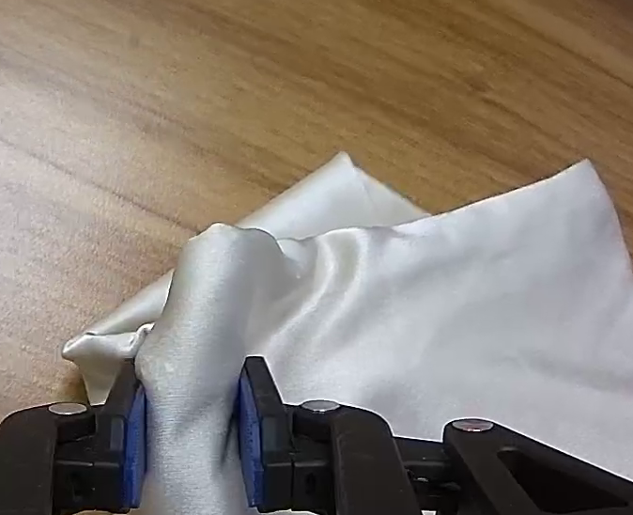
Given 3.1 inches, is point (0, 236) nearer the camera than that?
Nope
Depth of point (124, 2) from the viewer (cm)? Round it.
24 centimeters
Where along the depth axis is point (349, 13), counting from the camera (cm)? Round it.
28 centimeters
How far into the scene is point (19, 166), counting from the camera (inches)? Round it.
8 inches
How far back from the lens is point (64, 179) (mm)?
207 millimeters
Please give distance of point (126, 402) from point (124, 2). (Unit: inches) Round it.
7 inches
